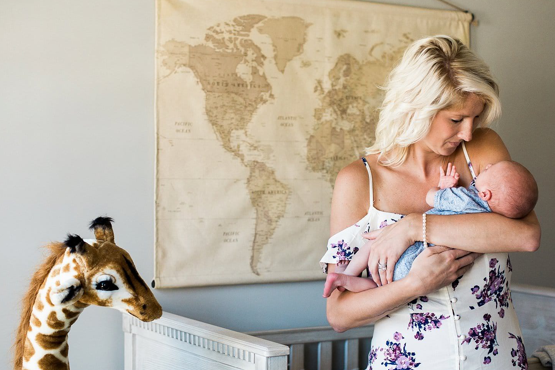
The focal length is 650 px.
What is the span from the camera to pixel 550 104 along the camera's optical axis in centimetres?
268

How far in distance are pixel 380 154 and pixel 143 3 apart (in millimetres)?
994

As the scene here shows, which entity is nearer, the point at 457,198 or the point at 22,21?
the point at 457,198

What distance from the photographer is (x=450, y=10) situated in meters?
2.47

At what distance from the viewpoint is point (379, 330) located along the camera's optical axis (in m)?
1.38

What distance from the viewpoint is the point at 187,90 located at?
2057mm

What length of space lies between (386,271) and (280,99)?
1.01m

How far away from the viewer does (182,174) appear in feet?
6.76

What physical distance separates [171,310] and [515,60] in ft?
5.43

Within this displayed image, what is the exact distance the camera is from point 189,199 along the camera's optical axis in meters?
2.07

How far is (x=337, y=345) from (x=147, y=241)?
31.0 inches

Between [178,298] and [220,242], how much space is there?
224 mm

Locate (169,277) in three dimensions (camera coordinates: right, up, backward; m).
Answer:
(-0.34, -0.29, -2.06)

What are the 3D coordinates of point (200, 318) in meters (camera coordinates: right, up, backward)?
(-0.25, -0.43, -2.12)

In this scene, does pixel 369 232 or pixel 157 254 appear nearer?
pixel 369 232

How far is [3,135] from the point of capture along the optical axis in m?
1.88

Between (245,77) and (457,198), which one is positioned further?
(245,77)

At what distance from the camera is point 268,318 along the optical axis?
7.33 ft

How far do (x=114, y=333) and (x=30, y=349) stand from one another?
0.74 metres

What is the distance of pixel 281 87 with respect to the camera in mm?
2185

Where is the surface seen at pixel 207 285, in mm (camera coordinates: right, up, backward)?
(-227, -326, -2114)
